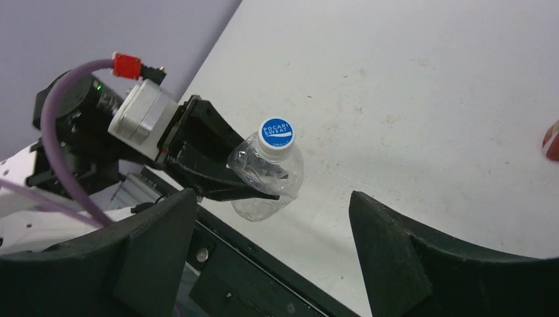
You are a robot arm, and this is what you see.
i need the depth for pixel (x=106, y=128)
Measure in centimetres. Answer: 27.4 centimetres
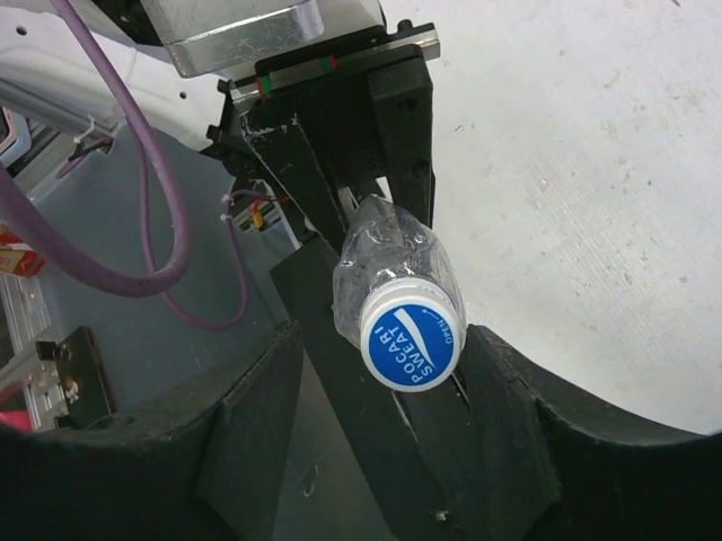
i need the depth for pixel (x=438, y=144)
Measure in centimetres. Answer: 54.0 centimetres
